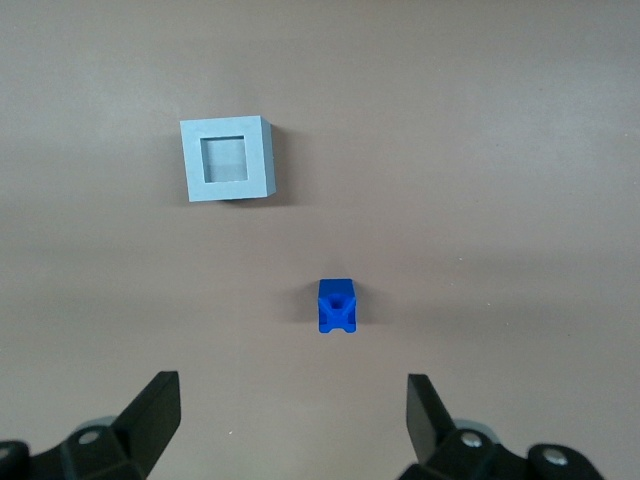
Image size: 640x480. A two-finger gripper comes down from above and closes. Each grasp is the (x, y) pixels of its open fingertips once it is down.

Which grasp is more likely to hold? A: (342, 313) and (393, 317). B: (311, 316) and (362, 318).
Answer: B

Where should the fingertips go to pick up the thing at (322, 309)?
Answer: [[311, 308], [363, 308]]

